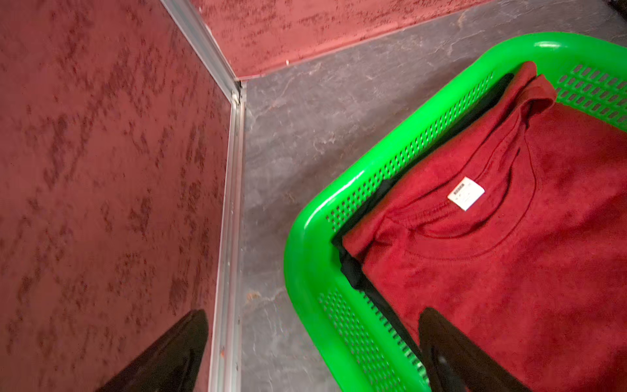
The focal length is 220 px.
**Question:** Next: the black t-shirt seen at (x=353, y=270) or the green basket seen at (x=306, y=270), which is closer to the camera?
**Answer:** The green basket, I think.

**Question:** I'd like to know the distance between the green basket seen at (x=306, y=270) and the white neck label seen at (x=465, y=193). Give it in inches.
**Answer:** About 6.8 in, straight-line.

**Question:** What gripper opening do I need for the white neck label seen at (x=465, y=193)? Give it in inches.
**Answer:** Around 1.1 in, I'd say.

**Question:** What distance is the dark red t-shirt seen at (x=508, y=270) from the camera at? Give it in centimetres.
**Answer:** About 19.7 cm from the camera.

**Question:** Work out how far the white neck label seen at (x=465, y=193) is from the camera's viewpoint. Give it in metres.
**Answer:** Close to 0.220 m.

